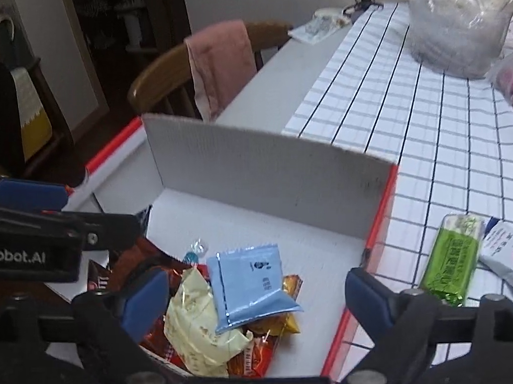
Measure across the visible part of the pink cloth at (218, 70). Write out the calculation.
Real size ≈ 14.4 cm
Endpoints: (192, 76), (255, 64)
Size in the image = sqrt((255 - 192)^2 + (76 - 64)^2) = 64 px
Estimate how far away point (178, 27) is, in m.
2.595
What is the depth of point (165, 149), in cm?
40.7
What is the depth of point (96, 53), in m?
2.883
